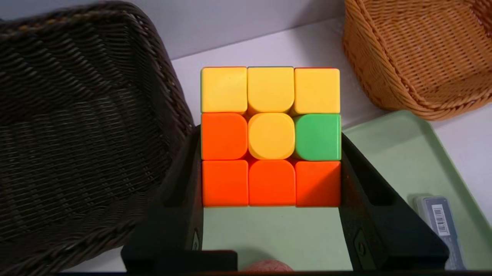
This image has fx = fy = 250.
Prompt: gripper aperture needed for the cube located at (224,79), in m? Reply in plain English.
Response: Close to 0.019 m.

